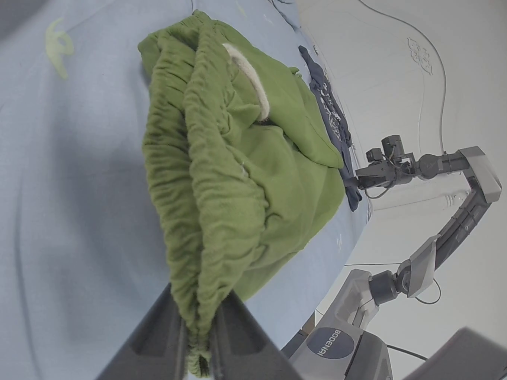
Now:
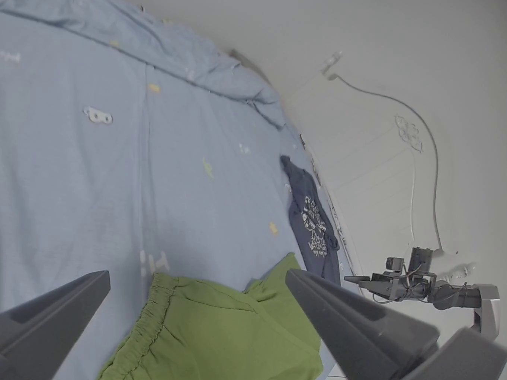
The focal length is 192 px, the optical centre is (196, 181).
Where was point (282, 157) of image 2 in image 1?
[299, 47]
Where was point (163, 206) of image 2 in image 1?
[210, 7]
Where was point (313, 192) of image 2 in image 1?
[328, 86]
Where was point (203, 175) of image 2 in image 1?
[238, 11]
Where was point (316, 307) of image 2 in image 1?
on the gripper
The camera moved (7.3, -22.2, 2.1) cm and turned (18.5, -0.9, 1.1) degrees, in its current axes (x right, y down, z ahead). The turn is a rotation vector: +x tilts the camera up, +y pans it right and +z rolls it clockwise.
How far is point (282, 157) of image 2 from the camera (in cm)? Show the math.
Same point in image 1: (299, 47)
Lens distortion: too large to triangulate
Depth by eye: about 70.3 cm
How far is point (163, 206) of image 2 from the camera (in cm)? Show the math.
Same point in image 1: (210, 7)
Lens distortion: too large to triangulate
Depth by eye: about 28.9 cm
